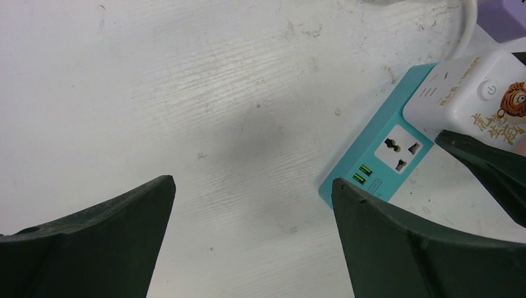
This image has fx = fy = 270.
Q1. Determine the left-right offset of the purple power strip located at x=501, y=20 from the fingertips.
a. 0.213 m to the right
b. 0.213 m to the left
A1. a.

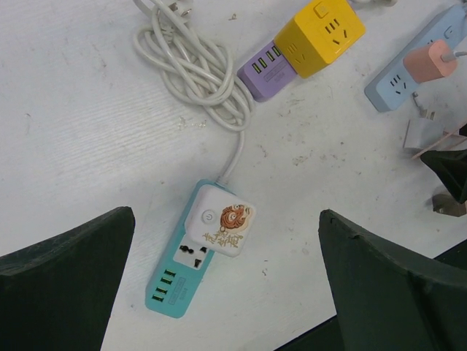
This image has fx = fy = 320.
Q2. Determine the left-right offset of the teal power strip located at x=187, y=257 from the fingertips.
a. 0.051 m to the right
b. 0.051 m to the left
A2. b.

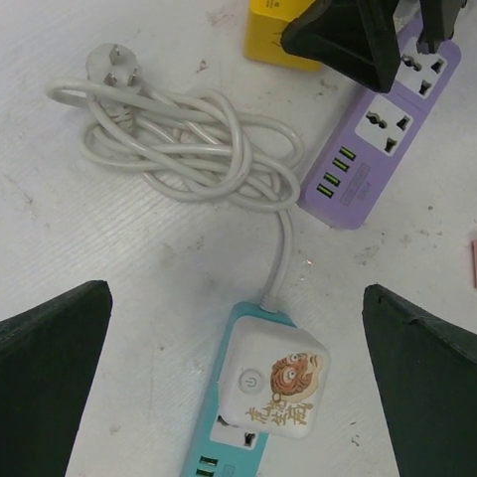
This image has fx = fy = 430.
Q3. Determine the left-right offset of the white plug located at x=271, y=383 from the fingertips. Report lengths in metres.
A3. 0.017 m to the right

